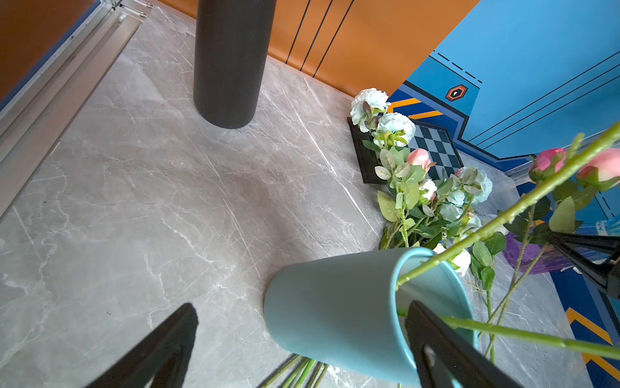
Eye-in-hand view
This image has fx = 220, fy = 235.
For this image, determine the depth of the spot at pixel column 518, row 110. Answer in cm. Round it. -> About 57 cm
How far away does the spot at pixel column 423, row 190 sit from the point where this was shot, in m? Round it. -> About 0.44 m
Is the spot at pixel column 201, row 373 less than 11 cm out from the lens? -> No
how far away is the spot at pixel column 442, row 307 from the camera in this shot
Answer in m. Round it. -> About 0.15 m
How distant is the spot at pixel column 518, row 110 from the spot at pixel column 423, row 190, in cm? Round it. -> About 40 cm
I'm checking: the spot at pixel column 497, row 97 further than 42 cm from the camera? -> Yes
